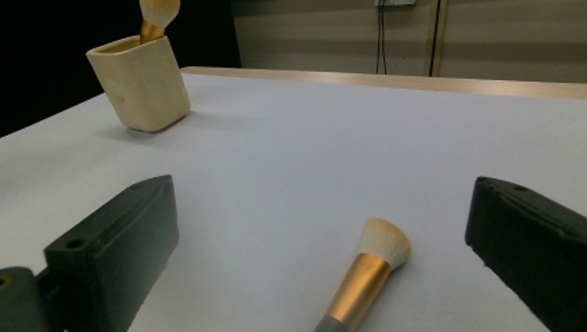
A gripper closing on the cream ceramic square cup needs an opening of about 9.5 cm.
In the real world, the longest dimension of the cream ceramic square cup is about 13.4 cm.
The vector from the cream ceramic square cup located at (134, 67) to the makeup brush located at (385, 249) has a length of 34.2 cm.
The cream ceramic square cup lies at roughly 35.4 cm from the camera.
